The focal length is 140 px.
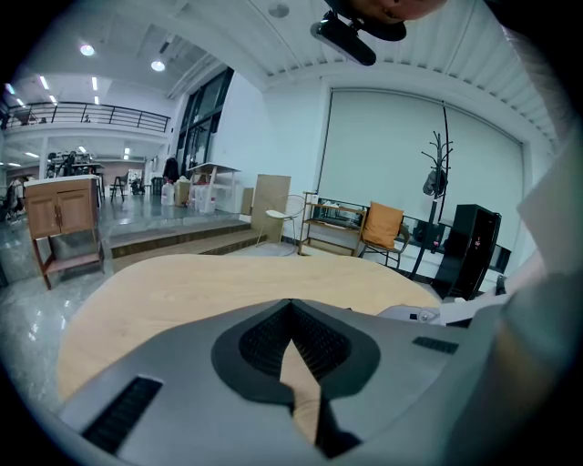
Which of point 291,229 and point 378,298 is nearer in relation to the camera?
point 378,298

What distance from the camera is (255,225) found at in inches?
87.77

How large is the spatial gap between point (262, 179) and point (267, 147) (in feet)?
1.796

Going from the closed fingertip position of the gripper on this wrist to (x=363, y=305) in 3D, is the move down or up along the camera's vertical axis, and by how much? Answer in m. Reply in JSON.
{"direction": "down", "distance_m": 0.146}

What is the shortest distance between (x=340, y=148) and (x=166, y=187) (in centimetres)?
326.7

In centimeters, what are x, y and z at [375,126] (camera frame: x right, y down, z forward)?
(120.0, -148.8, 146.9)

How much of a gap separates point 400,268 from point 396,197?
90.9 cm

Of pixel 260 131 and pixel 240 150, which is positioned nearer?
pixel 260 131

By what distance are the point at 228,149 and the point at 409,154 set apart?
312.6cm

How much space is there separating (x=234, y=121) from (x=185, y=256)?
312.1 cm

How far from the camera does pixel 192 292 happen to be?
28.0cm

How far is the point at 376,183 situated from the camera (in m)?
1.614

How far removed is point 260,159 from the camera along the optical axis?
83.94 inches

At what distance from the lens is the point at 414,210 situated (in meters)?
1.428

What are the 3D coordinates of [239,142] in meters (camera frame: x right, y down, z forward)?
(-0.980, -1.728, 2.302)

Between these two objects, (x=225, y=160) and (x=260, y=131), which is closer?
(x=260, y=131)

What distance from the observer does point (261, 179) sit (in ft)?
7.024

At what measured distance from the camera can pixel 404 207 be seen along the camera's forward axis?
149.2 cm

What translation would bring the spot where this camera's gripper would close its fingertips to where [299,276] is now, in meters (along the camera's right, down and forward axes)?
(0.022, 0.092, 0.327)

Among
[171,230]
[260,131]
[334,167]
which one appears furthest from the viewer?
[260,131]

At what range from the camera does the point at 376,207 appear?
4.717ft

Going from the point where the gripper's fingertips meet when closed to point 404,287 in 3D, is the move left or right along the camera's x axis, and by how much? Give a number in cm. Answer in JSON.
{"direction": "right", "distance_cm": 42.9}

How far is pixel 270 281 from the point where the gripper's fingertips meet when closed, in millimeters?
302

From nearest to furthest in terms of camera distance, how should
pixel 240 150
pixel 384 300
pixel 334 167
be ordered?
pixel 384 300
pixel 334 167
pixel 240 150

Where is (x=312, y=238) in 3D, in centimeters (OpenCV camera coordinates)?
(32.4, 10.1, 193.9)

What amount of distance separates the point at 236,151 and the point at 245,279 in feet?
9.056

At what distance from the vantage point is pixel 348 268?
53.0cm
